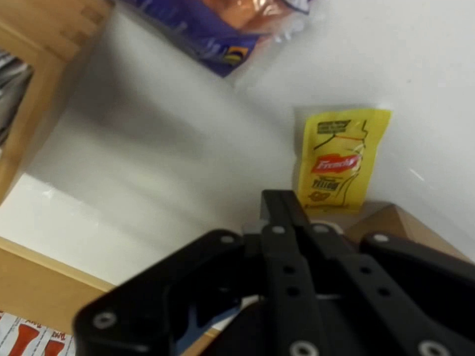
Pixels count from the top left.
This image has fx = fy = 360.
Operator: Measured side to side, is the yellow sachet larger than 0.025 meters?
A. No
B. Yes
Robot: B
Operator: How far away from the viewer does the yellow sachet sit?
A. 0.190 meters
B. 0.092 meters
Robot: A
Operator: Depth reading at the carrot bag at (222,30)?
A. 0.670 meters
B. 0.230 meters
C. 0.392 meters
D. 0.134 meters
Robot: D
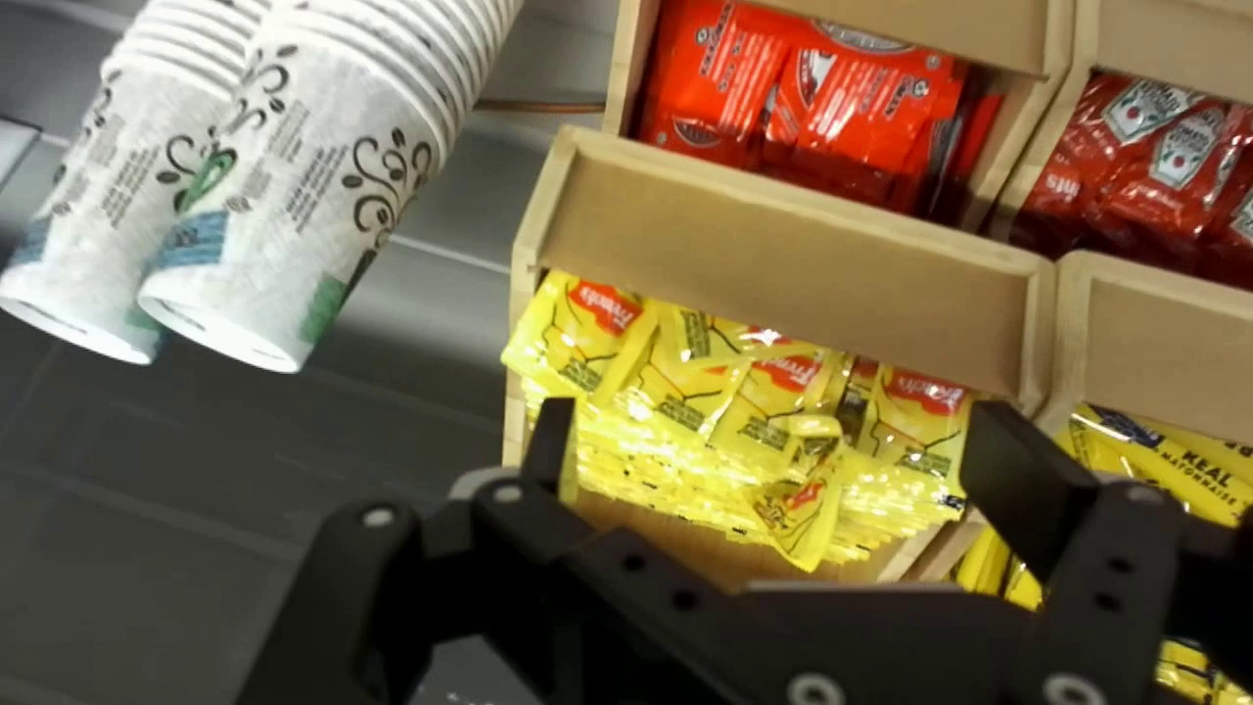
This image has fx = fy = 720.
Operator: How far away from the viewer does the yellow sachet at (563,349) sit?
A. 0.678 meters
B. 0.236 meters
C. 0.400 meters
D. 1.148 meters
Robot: B
